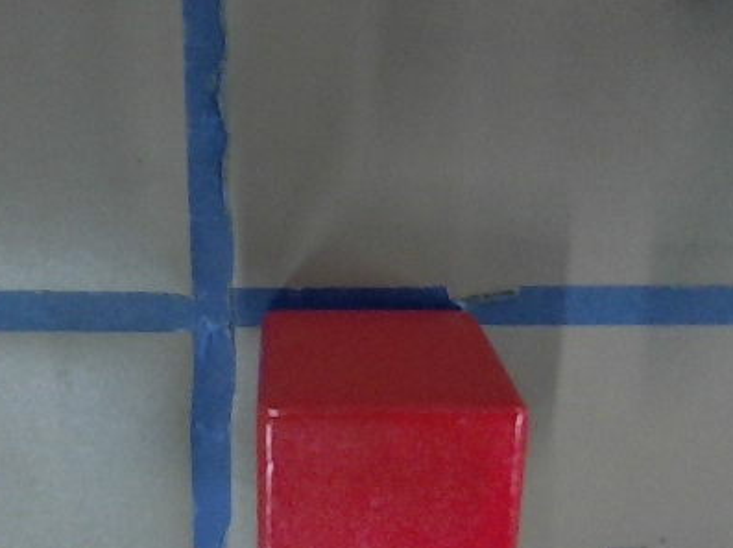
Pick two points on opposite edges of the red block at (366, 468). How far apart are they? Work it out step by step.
Real size: about 4.8 cm
Endpoints: (259, 468), (523, 468)
Apparent size = 523 - 259 = 264 px
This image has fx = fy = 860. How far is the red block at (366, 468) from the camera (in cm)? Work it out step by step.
Distance = focal length * real size / apparent size = 860 * 4.8 / 264 = 15.6 cm
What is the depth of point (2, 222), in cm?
19.3
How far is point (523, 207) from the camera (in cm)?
19.1
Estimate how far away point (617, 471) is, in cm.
21.0
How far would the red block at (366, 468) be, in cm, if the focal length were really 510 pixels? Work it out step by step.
Distance = focal length * real size / apparent size = 510 * 4.8 / 264 = 9.3 cm
